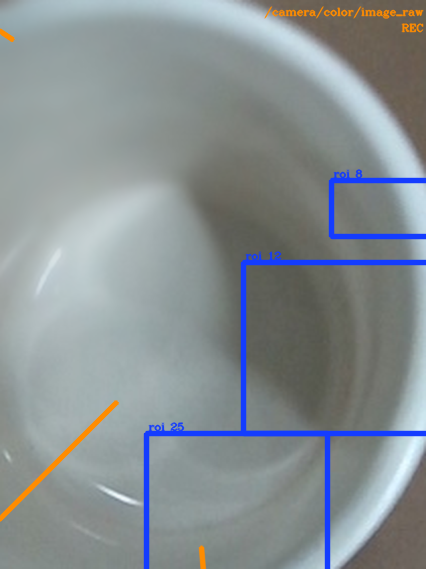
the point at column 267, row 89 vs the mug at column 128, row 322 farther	the mug at column 128, row 322
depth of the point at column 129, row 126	171mm
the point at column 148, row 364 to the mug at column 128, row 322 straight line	12mm
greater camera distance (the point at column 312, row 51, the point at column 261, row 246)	the point at column 261, row 246
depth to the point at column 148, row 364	194mm
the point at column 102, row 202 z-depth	193mm
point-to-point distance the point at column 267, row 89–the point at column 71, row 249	66mm
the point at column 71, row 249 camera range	195mm
